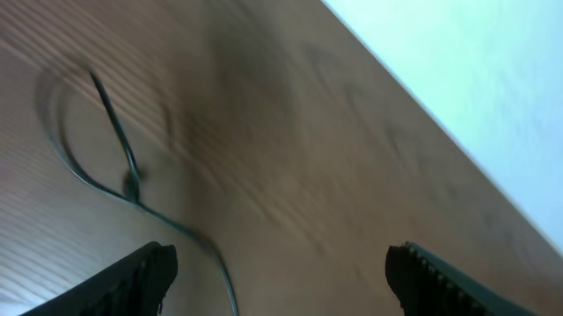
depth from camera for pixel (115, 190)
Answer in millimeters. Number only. 297
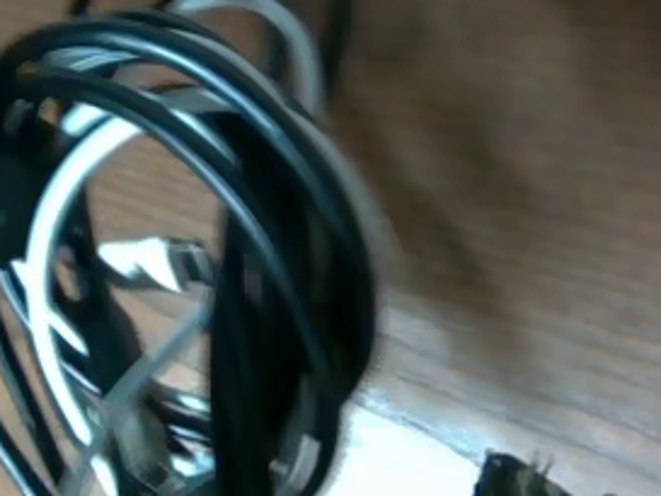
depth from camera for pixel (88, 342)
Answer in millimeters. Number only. 130
